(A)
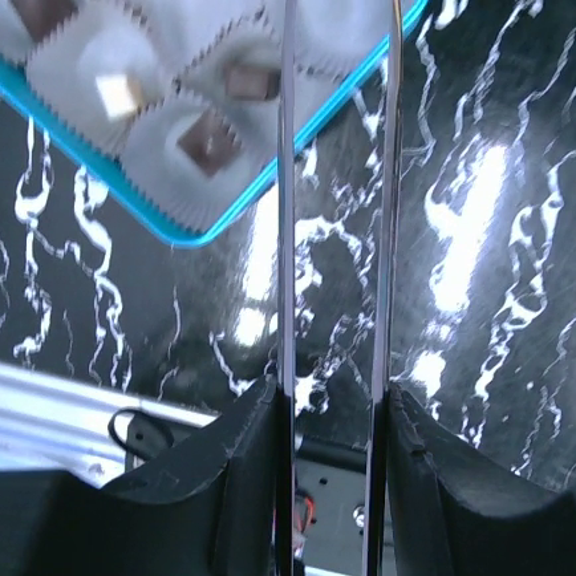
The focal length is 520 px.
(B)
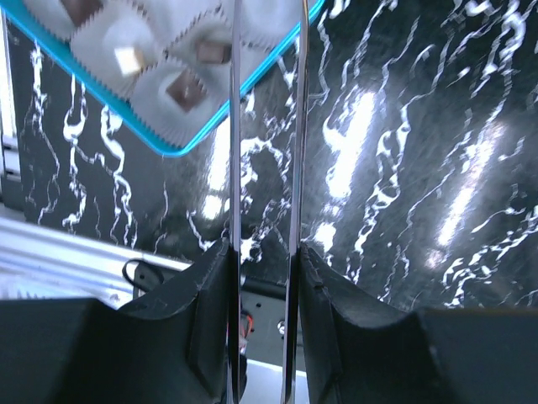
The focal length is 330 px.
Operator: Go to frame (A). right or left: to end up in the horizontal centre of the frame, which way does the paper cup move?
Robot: right
